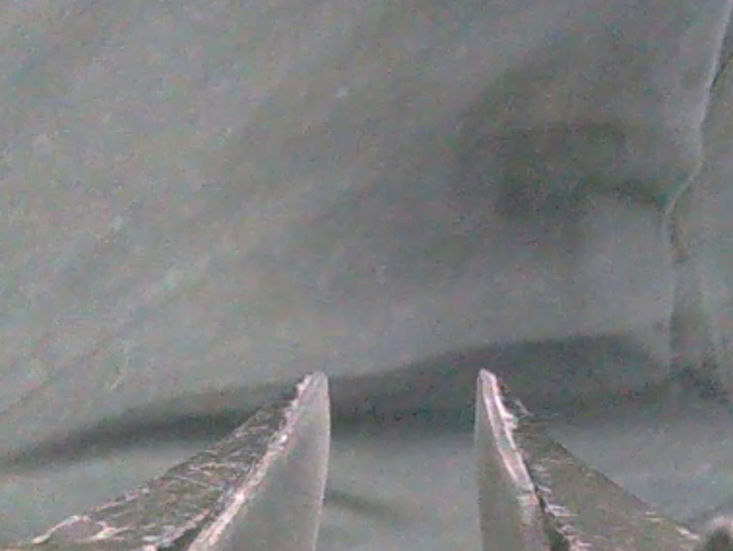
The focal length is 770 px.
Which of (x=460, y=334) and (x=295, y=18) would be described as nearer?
(x=295, y=18)

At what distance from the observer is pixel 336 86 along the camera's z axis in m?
0.189

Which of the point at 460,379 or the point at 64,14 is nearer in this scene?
the point at 64,14

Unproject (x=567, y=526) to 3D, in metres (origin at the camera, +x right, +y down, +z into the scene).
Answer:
(0.020, 0.025, 0.074)

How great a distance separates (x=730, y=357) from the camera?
0.226m

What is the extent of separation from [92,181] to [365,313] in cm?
7.5

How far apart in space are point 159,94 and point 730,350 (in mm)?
178

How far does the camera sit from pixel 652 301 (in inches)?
8.56

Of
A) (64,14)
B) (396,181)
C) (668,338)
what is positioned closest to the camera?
(64,14)

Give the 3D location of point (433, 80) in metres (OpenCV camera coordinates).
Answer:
(0.017, -0.049, 0.193)

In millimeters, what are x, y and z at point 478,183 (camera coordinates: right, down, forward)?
(30, -24, 201)

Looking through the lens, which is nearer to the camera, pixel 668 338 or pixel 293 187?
pixel 293 187

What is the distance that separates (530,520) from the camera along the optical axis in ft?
0.257

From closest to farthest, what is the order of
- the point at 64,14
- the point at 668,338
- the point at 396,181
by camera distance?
the point at 64,14 → the point at 396,181 → the point at 668,338

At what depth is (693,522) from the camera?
0.791 ft

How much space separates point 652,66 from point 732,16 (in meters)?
0.026

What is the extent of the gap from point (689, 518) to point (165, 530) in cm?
21.3

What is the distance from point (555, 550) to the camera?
68 millimetres

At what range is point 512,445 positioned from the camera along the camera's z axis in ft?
0.341

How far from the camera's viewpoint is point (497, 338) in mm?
212

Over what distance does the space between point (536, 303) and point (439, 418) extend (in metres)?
0.042

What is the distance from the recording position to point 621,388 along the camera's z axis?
0.223 metres

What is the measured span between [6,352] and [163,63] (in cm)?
8.0
